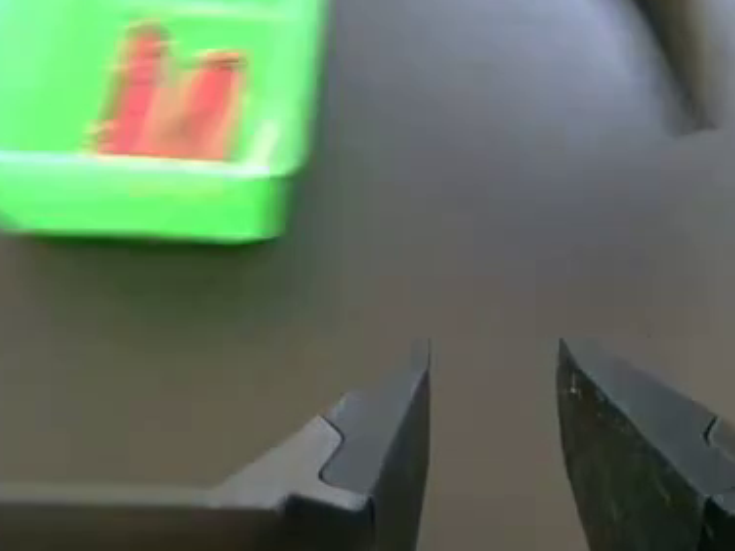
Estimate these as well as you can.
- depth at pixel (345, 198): 25 cm
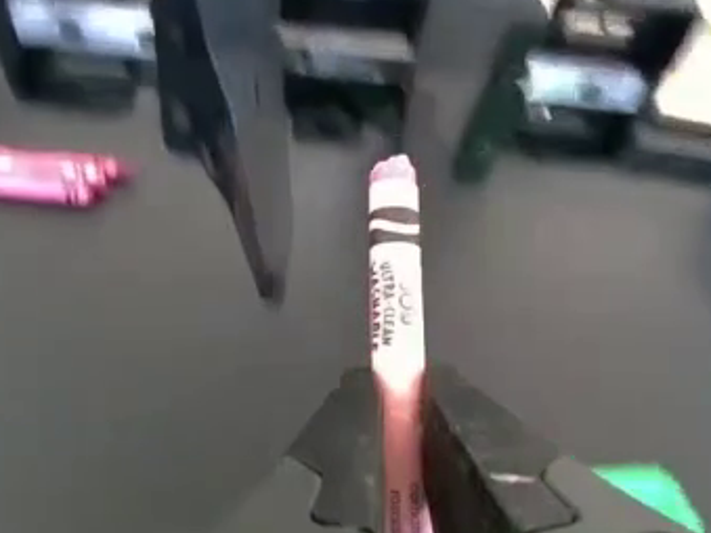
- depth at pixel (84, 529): 23 cm
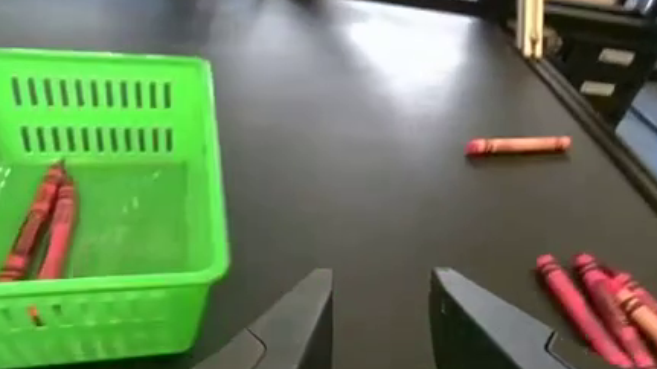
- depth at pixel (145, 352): 17 cm
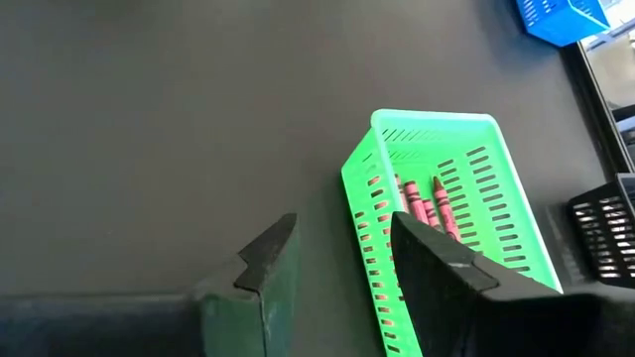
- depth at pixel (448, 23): 35 cm
